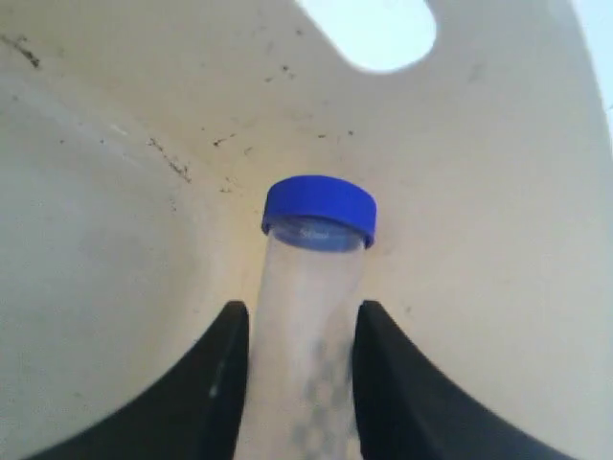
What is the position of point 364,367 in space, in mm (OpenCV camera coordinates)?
(13, 33, 100)

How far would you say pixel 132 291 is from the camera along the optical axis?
16.4cm

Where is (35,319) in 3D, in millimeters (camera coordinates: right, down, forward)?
(-80, 33, 142)

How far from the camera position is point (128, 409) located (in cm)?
7.0

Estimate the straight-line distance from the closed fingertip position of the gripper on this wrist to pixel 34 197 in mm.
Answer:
94

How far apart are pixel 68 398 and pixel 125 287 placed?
37mm

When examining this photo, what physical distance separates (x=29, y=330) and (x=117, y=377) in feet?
0.105

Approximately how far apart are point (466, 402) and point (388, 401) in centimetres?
1.3

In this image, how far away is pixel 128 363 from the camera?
0.524 feet

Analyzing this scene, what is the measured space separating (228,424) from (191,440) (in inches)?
1.11

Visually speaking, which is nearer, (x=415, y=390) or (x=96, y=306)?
(x=415, y=390)

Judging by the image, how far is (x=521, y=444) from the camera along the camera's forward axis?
0.208 ft

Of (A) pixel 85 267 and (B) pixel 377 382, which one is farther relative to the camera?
(A) pixel 85 267

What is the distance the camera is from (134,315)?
16.3cm

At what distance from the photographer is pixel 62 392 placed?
145 mm

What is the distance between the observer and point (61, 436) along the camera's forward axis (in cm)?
14.3

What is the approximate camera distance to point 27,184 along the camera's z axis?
5.73 inches

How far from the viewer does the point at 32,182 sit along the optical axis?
0.147 m

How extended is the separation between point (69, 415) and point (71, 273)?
4.3 centimetres

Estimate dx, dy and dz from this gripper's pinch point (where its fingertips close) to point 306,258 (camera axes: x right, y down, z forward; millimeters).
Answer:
(1, -19, 1)

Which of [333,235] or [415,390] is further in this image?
[333,235]

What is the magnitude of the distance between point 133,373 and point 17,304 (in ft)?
0.142

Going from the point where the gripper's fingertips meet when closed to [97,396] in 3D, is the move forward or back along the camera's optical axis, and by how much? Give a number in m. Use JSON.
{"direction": "forward", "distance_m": 0.031}

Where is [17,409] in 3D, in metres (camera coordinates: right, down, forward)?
(-0.082, 0.057, 0.135)
